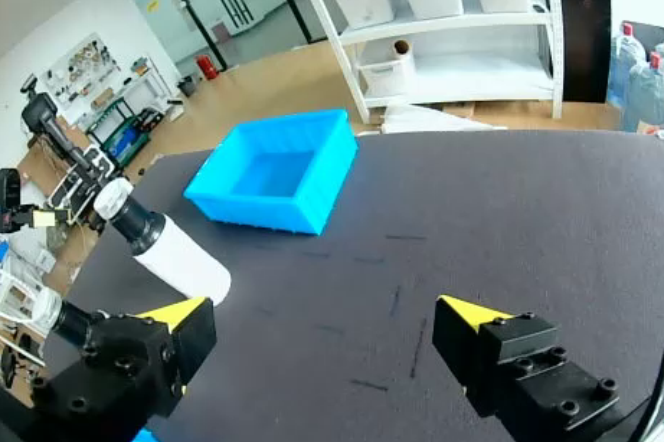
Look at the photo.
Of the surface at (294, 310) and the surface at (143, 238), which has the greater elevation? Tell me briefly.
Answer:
It's the surface at (143, 238).
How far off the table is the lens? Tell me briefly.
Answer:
The camera is at 11.1 in.
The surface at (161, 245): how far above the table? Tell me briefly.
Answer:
It's 4.7 in up.
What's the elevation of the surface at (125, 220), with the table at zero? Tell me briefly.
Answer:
Its height is 6.5 in.
